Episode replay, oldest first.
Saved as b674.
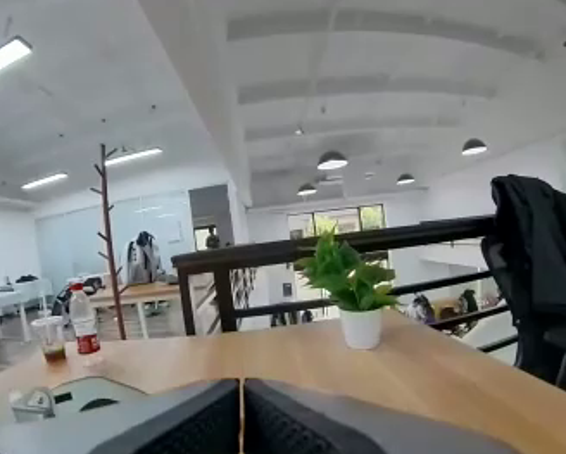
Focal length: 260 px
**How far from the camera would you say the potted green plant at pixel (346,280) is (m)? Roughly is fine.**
0.6 metres

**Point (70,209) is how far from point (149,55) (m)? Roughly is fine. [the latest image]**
4.5 metres

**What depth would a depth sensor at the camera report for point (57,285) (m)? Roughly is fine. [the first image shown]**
4.9 metres

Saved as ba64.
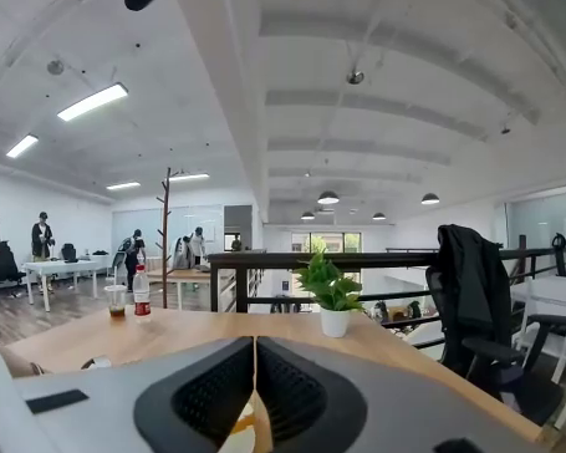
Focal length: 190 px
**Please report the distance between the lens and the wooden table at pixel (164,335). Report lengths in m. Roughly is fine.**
0.5 metres

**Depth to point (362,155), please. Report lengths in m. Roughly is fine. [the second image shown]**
5.0 metres

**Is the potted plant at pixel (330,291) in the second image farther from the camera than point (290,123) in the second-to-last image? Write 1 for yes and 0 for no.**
0

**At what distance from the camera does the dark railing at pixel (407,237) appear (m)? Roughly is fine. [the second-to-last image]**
1.0 metres

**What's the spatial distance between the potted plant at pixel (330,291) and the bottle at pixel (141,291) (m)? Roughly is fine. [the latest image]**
0.7 metres

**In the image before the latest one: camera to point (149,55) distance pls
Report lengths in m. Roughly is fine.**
3.0 metres

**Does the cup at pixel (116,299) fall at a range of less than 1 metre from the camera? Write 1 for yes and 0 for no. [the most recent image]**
1

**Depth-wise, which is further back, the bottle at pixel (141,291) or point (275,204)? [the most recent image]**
point (275,204)

